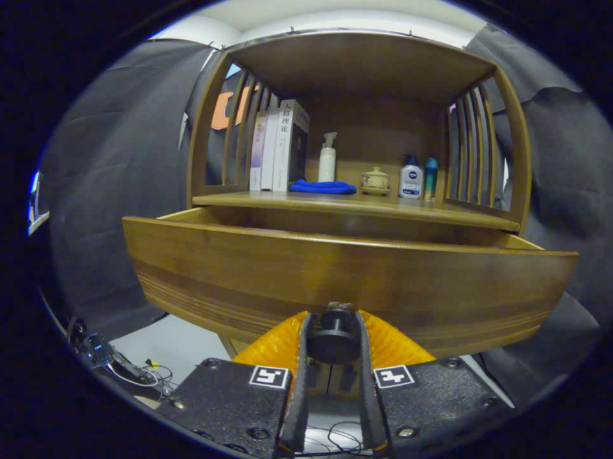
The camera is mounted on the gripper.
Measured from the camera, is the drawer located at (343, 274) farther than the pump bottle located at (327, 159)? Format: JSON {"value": false}
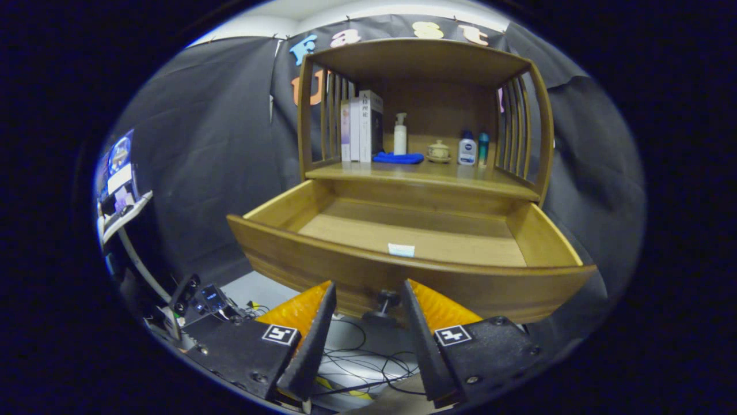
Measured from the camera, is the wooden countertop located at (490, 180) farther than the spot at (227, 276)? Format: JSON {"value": false}
